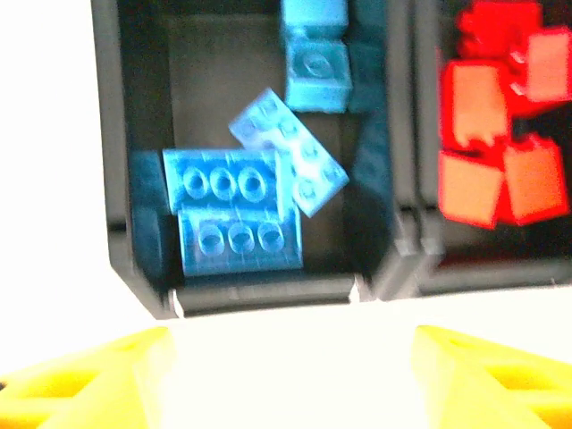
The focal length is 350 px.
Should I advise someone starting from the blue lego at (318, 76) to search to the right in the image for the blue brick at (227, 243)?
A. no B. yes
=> A
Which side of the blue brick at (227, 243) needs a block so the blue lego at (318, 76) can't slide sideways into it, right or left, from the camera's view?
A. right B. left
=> A
